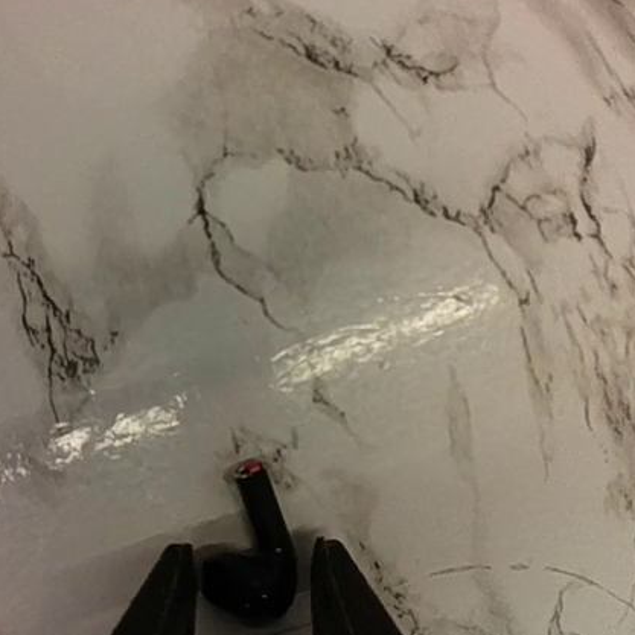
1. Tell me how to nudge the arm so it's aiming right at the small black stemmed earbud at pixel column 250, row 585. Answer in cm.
left 0.1, down 0.1
